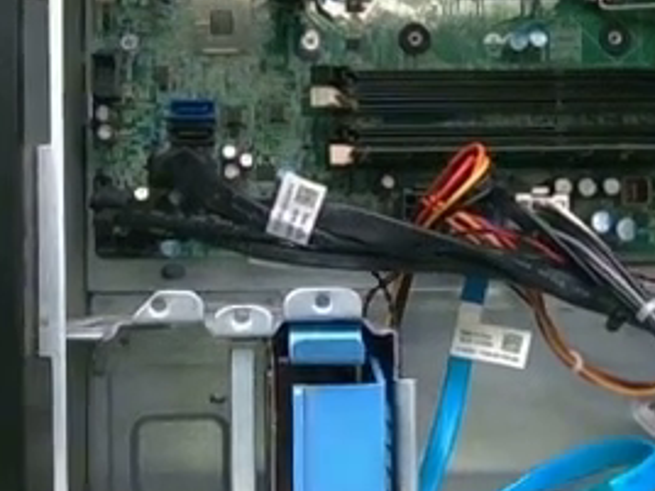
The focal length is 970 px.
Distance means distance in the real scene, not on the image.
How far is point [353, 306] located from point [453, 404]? 4.6 inches
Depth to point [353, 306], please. 8.5 inches
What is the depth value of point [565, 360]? 13.9 inches
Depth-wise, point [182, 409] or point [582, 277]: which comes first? Point [582, 277]
